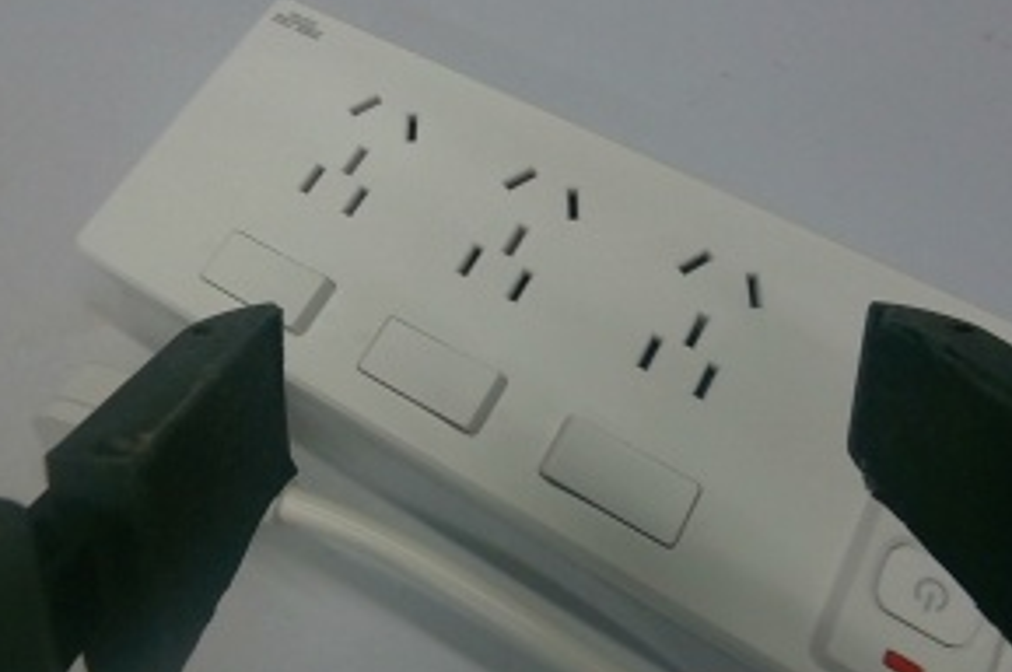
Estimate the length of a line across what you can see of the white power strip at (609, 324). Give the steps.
Actual span ≈ 8.5 cm
Endpoints: (517, 526), (677, 176)
Span in the image = √((677 - 517)² + (526 - 176)²) = 385 px
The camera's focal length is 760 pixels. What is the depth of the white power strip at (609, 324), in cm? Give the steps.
Distance from the camera = focal length × actual span / span in the image = 760 × 8.5 / 385 = 16.8 cm
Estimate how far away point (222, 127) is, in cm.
18.7
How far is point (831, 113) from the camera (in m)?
0.21
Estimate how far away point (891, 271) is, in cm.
16.1
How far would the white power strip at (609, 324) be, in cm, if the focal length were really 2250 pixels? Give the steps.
Distance from the camera = focal length × actual span / span in the image = 2250 × 8.5 / 385 = 49.7 cm
